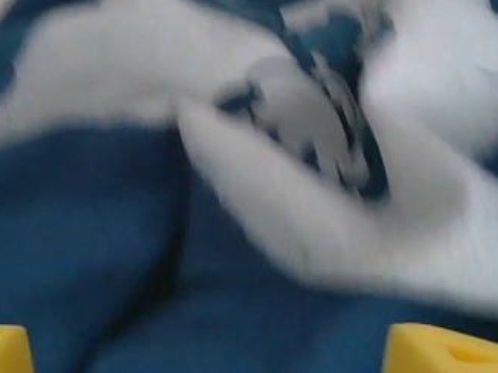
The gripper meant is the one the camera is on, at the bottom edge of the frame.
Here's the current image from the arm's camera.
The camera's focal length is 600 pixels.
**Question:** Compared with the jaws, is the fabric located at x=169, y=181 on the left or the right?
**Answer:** left

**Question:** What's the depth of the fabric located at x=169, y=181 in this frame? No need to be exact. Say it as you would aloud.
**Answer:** eighteen centimetres

